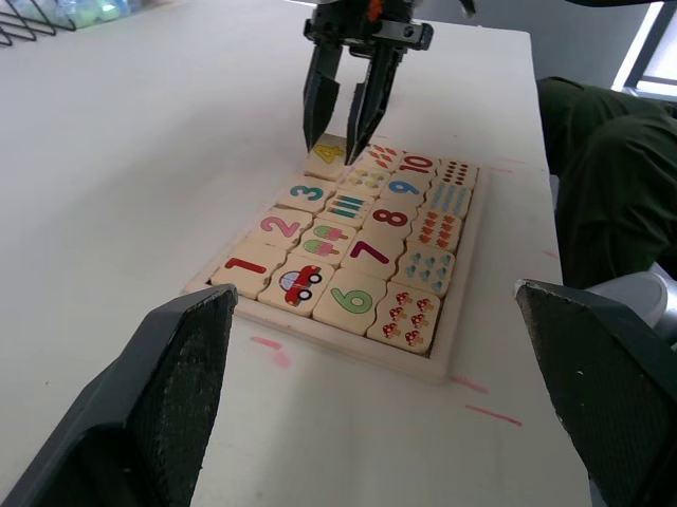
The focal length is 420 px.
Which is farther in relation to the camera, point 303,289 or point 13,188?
point 13,188

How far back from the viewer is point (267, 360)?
178mm

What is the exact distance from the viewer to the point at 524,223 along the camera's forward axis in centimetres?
27.1

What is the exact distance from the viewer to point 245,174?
0.952 feet

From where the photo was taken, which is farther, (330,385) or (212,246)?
(212,246)

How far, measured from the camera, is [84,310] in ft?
0.63

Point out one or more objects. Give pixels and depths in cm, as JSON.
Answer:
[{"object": "puzzle board", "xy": [349, 342], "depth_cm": 18.7}]

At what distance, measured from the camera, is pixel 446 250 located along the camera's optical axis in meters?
0.24

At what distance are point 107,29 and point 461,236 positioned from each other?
566 mm

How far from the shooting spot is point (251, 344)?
18.4cm

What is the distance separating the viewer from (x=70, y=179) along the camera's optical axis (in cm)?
27.2

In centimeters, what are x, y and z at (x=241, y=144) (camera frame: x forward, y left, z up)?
(32.3, 7.7, 8.4)

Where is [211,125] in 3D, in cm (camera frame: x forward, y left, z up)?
(34.6, 10.8, 10.6)

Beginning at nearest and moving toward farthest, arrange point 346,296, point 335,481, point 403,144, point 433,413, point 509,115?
point 335,481 → point 433,413 → point 346,296 → point 403,144 → point 509,115

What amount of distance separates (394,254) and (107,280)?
14.8 centimetres

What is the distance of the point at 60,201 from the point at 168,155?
3.11 inches

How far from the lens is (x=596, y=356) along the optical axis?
7.3cm

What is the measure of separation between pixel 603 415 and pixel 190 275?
0.19 m
